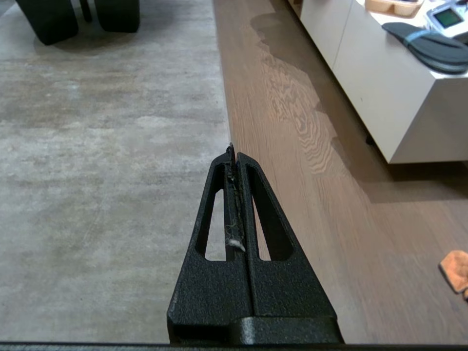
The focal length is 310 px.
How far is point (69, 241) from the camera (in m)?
0.930
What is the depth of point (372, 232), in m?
0.935
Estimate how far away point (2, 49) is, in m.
1.772
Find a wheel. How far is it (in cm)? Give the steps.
Pixel: (119, 23)
Edge pixels: (97, 16), (139, 16)
Apparent size = 139 - 97 = 42 px
Real size ≈ 25.1 cm
Depth = focal length * real size / apparent size = 310 * 25.1 / 42 = 185.3 cm
